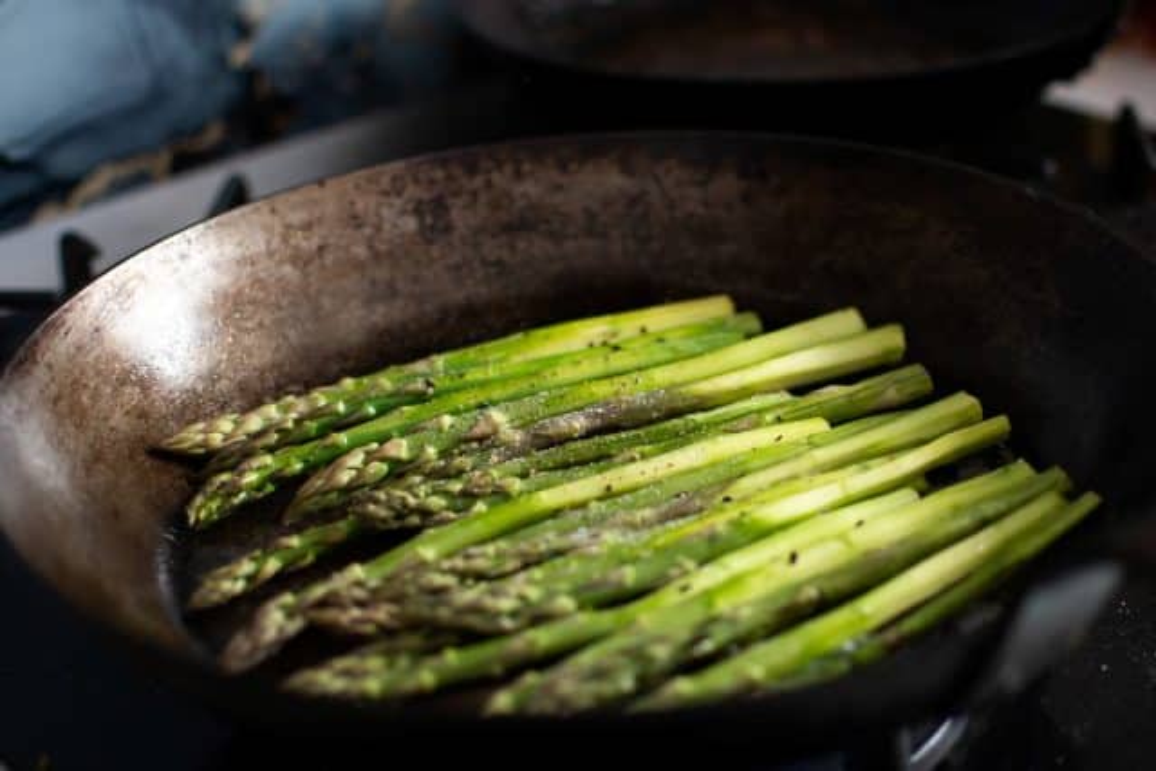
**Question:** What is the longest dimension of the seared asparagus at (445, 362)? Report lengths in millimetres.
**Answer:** 160 mm

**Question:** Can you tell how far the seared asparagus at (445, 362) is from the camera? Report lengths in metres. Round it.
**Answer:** 0.46 m

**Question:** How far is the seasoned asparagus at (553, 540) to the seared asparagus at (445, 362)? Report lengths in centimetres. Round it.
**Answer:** 9 cm

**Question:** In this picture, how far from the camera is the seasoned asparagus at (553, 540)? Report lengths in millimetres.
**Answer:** 386 mm

